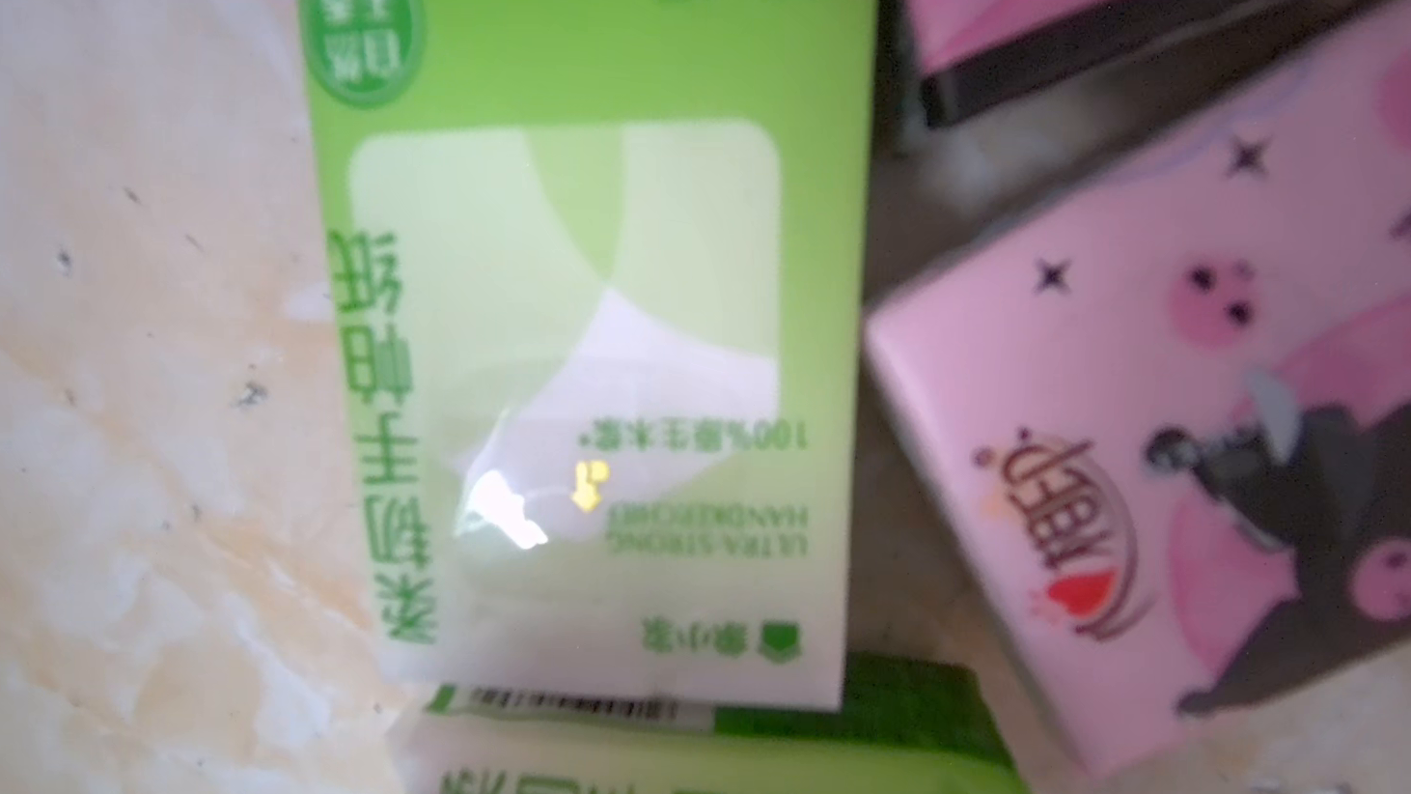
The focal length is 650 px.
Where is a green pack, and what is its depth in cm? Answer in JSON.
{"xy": [592, 62], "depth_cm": 5.6}
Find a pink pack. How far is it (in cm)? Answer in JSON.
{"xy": [1255, 392], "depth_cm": 5.7}
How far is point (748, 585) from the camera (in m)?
0.065
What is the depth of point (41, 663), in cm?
10.6
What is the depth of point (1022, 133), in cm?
7.8
